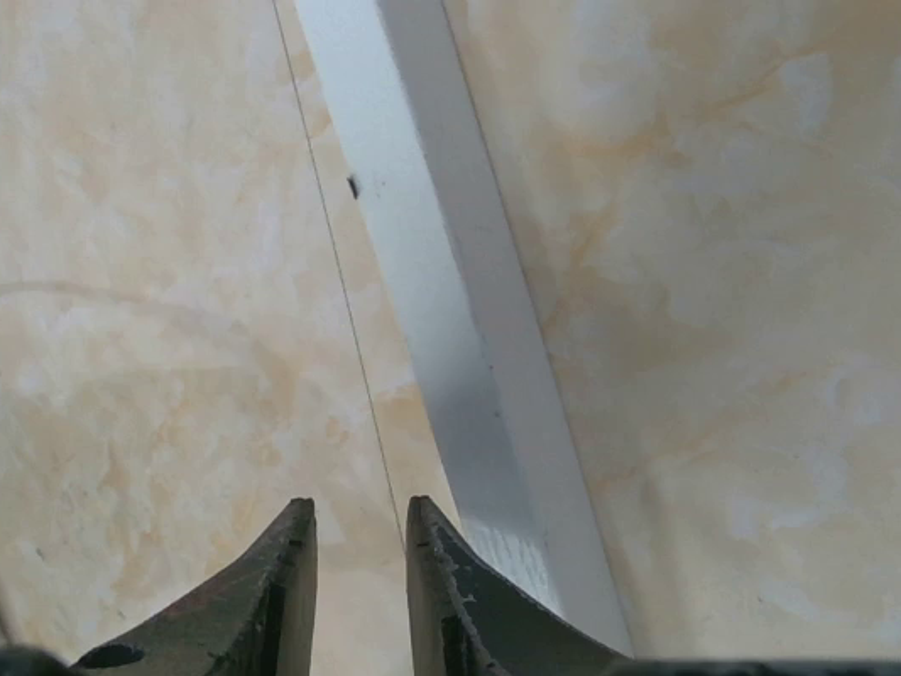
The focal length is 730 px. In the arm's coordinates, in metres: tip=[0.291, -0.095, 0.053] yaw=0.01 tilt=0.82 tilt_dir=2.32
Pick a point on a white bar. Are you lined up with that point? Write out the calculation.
White bar: at (382, 46)
Going straight down, the gripper lands at: (461, 455)
Offset right in the picture ~ -0.009 m
Offset up in the picture ~ 0.090 m
Picture right, in the arm's axes = (cos(yaw), sin(yaw)) = (cos(0.01), sin(0.01)) = (1.000, 0.010)
Picture up, in the arm's axes = (-sin(yaw), cos(yaw)) = (-0.010, 1.000)
Move = offset right * picture right + offset up * picture up = -0.009 * (1.000, 0.010) + 0.090 * (-0.010, 1.000) = (-0.010, 0.090) m
New position = tip + move = (0.291, -0.095) + (-0.010, 0.090) = (0.281, -0.005) m
Distance to move = sqrt((-0.010)**2 + 0.090**2) = 0.091 m
Lined up (within 0.02 m)? 0.091 >= 0.02, so no
